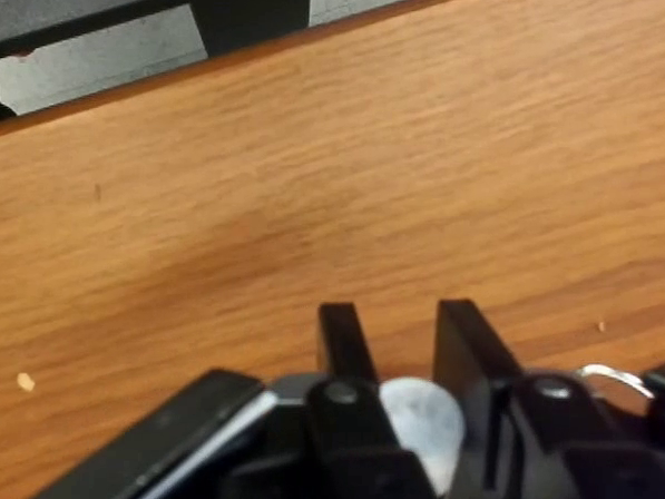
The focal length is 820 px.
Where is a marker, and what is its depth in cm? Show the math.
Location: (427, 424)
Endpoints: (405, 376), (455, 476)
Size in the image = √((455 − 405)² + (476 − 376)²) = 112 px
True size ≈ 2.0 cm
Depth = focal length × true size / size in the image = 820 × 2.0 / 112 = 14.6 cm
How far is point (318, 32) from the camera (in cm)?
22.9
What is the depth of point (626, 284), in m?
0.229
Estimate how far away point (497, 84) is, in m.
0.228
